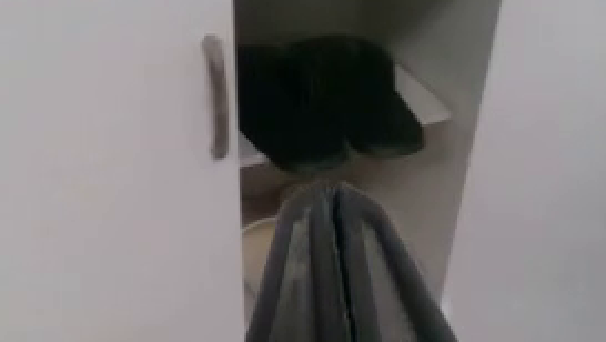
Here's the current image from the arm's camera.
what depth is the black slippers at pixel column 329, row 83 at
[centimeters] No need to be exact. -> Approximately 74 centimeters.
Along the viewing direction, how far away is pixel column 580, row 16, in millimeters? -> Approximately 635 millimeters.
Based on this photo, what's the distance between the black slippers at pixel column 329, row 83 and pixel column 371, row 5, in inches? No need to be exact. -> Approximately 6 inches.
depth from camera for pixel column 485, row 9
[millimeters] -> Approximately 659 millimeters.
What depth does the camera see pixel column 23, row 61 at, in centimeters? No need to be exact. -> Approximately 47 centimeters.
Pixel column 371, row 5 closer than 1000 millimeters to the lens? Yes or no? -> Yes.
